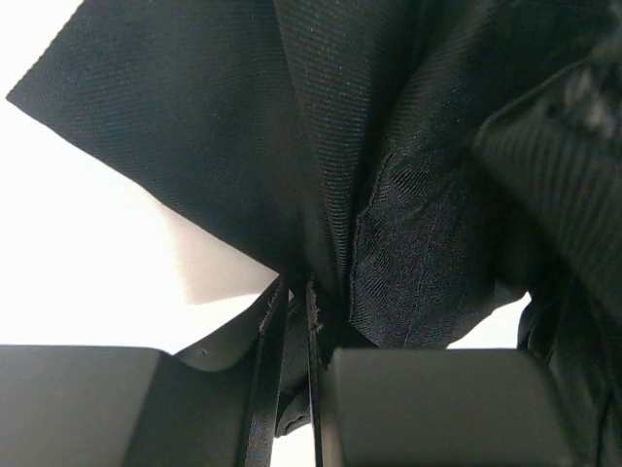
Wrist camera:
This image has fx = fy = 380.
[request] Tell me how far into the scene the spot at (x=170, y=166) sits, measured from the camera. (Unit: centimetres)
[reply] Its depth is about 10.3cm.
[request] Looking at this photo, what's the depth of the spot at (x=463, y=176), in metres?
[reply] Approximately 0.122m.
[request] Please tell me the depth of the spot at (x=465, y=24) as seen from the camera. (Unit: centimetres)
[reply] It's 10.1cm away.
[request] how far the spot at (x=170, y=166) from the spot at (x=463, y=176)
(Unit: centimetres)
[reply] It comes to 8.9cm.
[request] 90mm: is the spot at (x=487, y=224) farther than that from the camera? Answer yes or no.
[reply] yes
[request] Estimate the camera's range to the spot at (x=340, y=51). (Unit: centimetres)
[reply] About 9.6cm from the camera.
